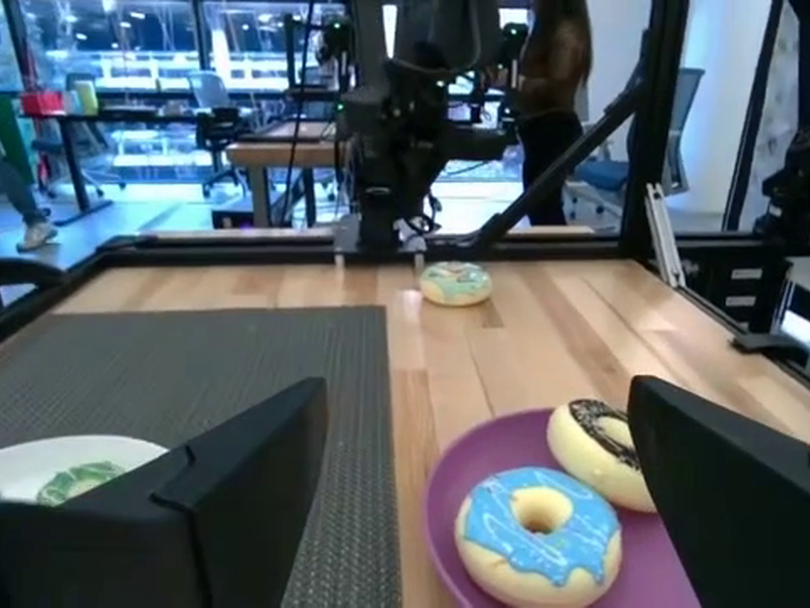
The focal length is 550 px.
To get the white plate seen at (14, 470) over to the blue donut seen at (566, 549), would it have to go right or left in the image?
Right.
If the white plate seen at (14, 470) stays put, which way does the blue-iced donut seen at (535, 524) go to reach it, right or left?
Left.
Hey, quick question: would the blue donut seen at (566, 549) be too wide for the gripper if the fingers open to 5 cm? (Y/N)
Y.
